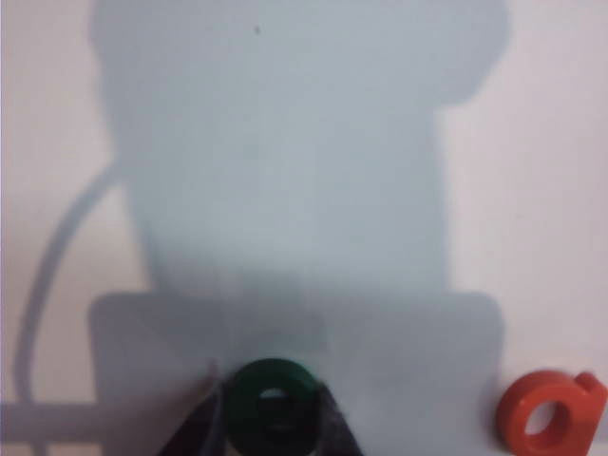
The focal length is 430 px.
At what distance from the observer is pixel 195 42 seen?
0.086 meters

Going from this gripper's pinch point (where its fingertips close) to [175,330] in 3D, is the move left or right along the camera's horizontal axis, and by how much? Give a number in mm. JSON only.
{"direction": "left", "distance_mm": 22}

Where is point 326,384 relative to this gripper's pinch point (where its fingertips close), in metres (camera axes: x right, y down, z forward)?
(0.013, 0.000, 0.007)

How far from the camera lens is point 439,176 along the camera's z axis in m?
0.092

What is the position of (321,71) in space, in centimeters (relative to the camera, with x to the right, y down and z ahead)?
(0.2, -3.1, 8.8)

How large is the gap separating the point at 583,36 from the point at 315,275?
0.073 meters

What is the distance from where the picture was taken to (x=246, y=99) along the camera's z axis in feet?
0.291

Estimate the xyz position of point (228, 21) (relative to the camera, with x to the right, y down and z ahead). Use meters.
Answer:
(-0.016, -0.041, 0.086)

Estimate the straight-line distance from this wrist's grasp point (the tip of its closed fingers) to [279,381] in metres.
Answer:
0.006

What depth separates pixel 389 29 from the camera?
86 mm

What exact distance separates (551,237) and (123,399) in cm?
10.5

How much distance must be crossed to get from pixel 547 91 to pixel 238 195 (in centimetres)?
6.7

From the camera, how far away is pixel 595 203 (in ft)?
0.308

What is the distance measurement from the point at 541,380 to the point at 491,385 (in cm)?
1.1

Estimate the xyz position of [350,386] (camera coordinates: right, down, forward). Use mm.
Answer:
(10, 38, 103)

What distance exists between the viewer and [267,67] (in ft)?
0.287

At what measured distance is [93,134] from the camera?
0.090 meters

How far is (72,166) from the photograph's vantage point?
0.300 feet

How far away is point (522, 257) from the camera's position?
9.6 cm

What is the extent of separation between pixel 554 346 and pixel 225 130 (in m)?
0.089

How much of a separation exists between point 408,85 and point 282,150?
29mm
